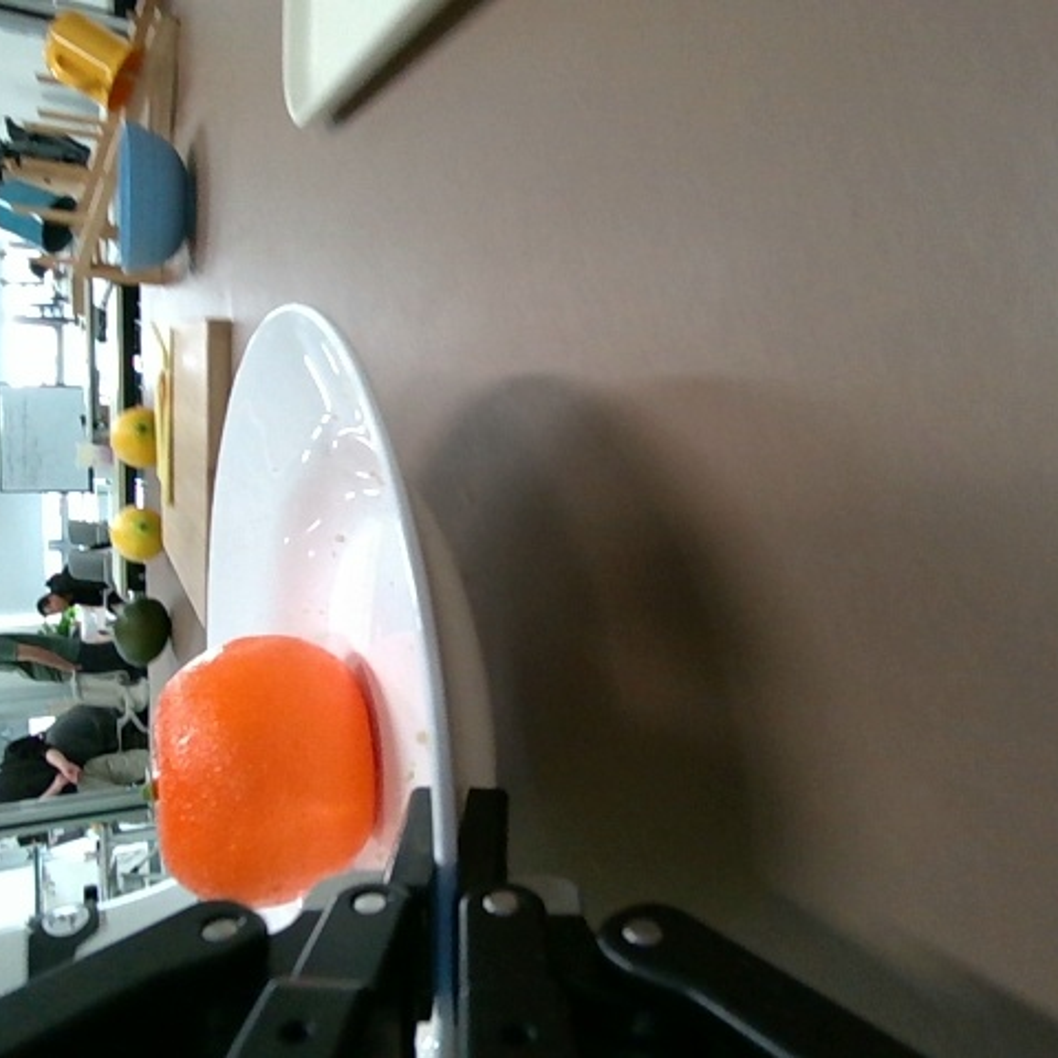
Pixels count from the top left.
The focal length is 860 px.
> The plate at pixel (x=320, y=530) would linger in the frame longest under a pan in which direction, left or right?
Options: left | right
left
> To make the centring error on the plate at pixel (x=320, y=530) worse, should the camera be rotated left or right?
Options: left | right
right
